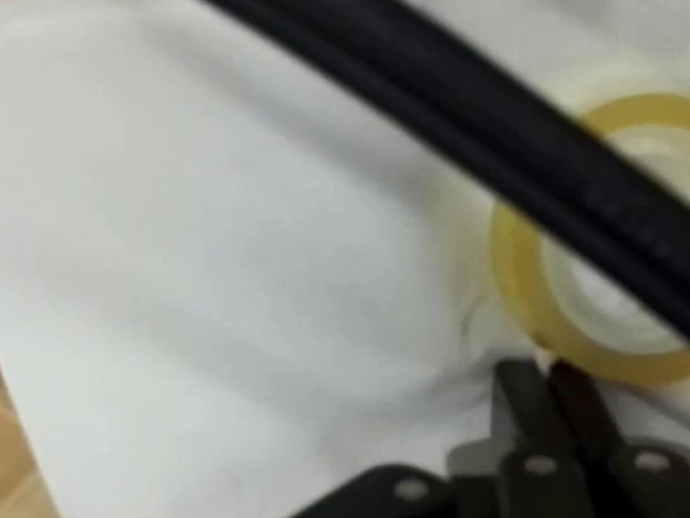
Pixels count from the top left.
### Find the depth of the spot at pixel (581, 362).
~6.3 in

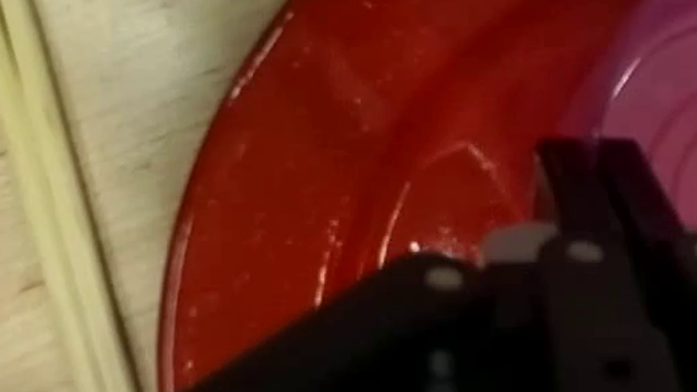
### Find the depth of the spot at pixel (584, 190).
~5.7 in

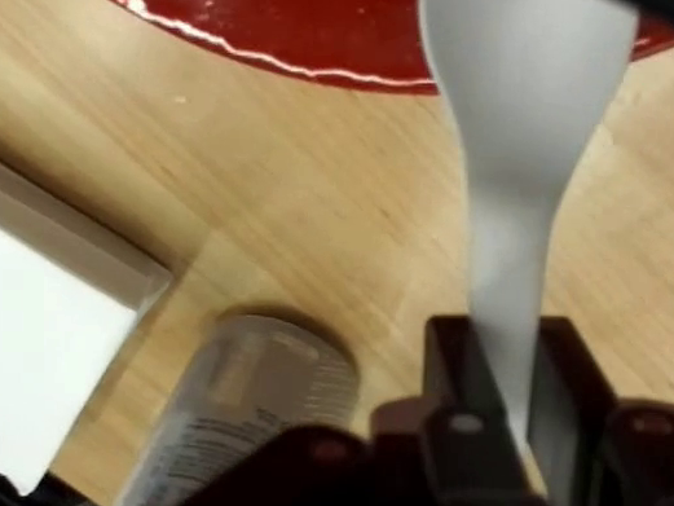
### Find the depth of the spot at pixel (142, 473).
~11.9 in

